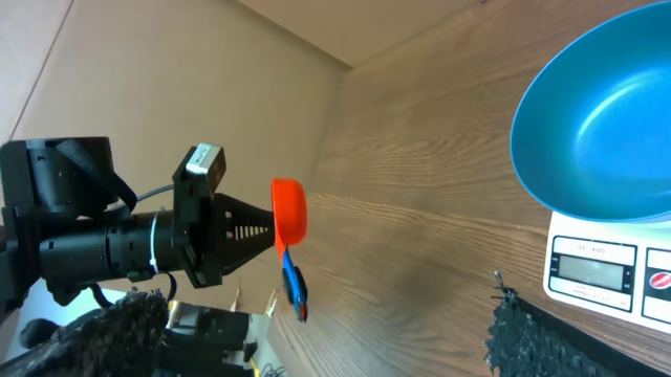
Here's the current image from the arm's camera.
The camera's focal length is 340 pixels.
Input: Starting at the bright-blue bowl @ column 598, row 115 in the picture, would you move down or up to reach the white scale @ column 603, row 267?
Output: Down.
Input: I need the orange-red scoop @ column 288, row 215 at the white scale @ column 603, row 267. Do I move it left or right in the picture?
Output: Right.
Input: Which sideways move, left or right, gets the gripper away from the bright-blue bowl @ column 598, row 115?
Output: Left.
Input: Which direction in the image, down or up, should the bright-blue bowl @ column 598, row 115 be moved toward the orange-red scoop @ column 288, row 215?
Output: Down.
